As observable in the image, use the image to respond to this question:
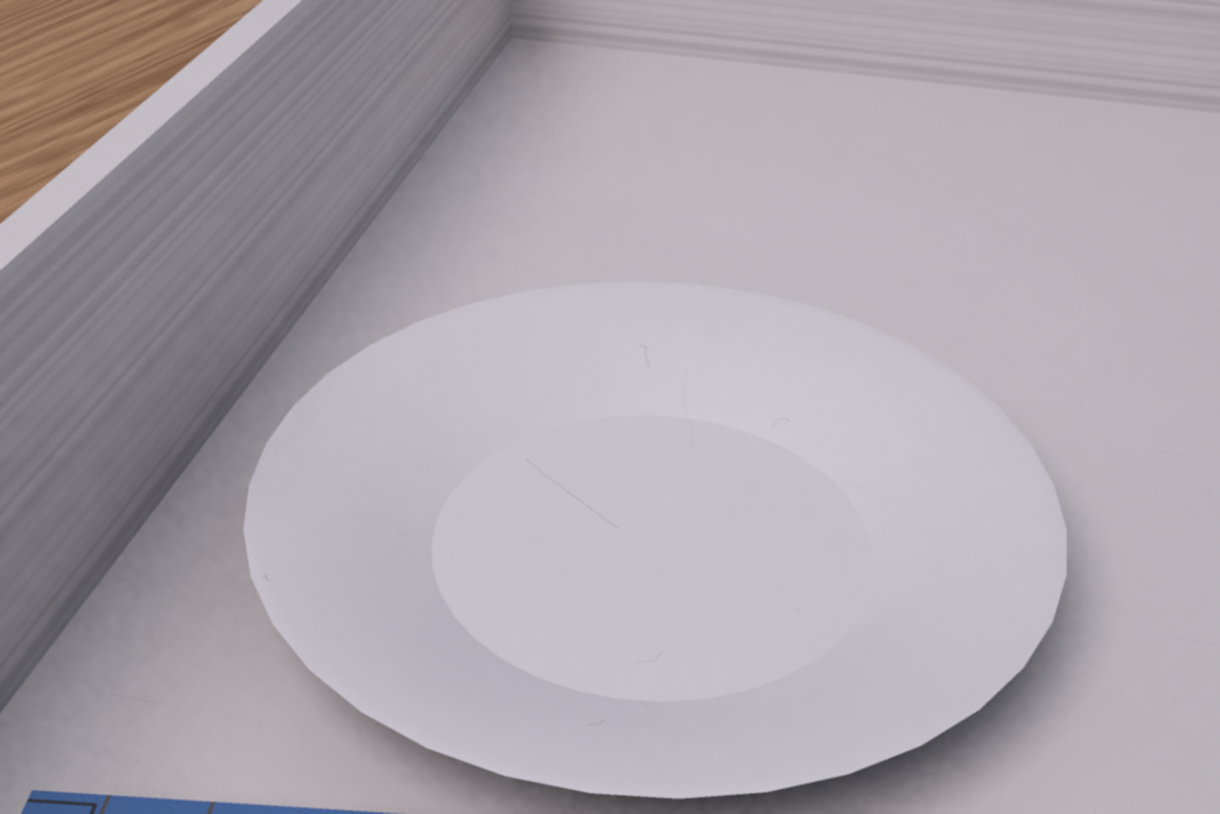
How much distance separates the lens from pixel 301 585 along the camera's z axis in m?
0.270

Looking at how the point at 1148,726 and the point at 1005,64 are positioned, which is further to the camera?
the point at 1005,64

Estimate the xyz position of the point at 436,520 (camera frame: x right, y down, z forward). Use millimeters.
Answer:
(-34, 22, 305)

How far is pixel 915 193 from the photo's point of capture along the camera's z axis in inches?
17.05

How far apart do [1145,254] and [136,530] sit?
26.3 centimetres

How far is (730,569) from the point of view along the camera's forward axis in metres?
0.294

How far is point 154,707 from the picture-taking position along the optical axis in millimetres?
268

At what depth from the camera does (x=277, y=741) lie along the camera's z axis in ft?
0.860

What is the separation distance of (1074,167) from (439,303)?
0.194 meters

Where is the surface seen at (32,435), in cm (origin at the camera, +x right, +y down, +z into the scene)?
(-9.8, 0.5, 26.3)

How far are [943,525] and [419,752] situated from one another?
0.108 m

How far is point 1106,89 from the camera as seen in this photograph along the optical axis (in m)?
0.486

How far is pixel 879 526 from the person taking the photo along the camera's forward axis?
11.96 inches

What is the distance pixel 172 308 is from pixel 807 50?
264mm

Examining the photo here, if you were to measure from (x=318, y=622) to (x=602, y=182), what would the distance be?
8.06 inches

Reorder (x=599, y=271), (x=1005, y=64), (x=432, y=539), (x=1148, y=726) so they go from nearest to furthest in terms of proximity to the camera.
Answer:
(x=1148, y=726) < (x=432, y=539) < (x=599, y=271) < (x=1005, y=64)

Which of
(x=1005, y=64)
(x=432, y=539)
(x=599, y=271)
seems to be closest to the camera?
(x=432, y=539)

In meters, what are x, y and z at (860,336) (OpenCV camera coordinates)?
(0.055, -0.015, 0.338)

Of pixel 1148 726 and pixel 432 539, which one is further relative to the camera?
pixel 432 539

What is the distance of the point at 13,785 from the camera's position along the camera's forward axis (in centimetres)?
25.3

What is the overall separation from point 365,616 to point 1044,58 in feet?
1.034

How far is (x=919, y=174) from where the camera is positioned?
0.443 meters

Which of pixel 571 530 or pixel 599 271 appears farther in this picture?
pixel 599 271
